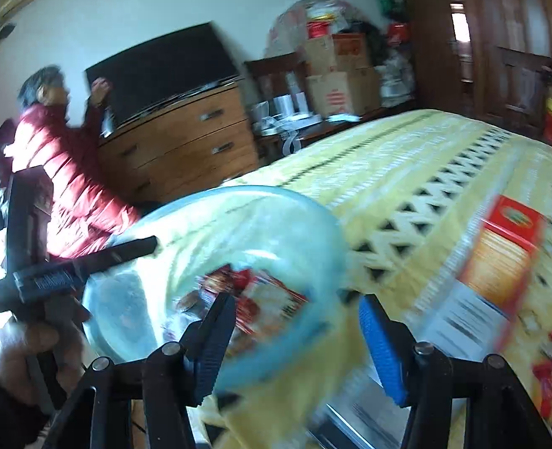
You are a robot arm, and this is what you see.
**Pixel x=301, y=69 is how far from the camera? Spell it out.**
one hundred fifty-nine centimetres

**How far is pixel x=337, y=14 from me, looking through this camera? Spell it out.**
one hundred thirty-one centimetres

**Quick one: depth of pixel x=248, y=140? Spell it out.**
one hundred thirty centimetres

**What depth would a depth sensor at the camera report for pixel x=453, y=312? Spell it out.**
twenty-eight centimetres

